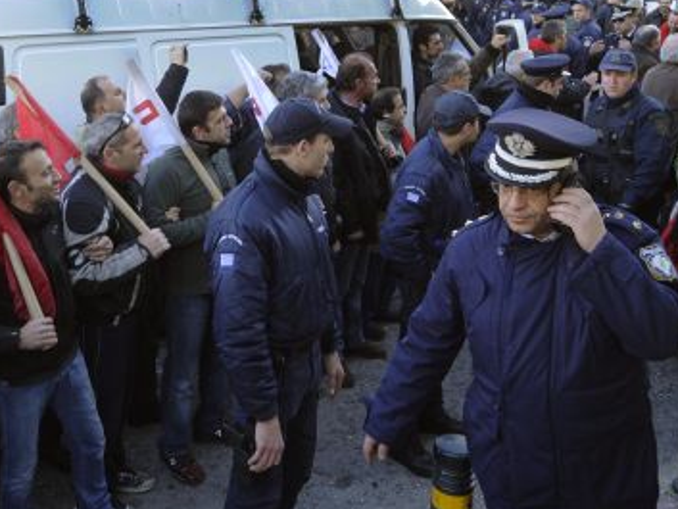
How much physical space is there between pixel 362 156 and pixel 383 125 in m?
0.89

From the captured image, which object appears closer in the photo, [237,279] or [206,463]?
[237,279]

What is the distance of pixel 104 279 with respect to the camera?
374 cm

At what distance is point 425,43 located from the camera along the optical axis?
7873 millimetres

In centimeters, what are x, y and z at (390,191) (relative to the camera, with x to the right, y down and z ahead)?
(33, -40, 580)

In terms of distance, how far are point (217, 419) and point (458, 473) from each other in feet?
7.73

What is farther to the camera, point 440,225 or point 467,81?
point 467,81

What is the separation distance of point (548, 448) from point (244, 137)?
3203 mm

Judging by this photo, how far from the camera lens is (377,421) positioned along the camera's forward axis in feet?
9.24

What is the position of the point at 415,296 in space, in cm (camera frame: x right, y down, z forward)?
(39, 21, 470)

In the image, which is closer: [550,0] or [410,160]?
[410,160]

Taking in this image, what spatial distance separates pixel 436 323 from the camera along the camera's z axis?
2786 mm

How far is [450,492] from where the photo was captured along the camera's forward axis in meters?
2.71

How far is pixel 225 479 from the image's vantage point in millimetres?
4498

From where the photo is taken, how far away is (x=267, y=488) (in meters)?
3.26

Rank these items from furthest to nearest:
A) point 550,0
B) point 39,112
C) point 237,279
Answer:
point 550,0
point 39,112
point 237,279

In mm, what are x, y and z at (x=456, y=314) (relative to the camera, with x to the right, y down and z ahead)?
(348, 176, 2764)

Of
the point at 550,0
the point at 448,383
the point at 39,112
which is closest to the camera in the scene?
the point at 39,112

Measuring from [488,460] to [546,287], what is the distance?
1.77 feet

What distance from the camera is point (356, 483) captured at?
448cm

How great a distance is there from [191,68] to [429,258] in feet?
8.10

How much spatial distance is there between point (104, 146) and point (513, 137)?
206cm

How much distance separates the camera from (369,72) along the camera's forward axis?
227 inches
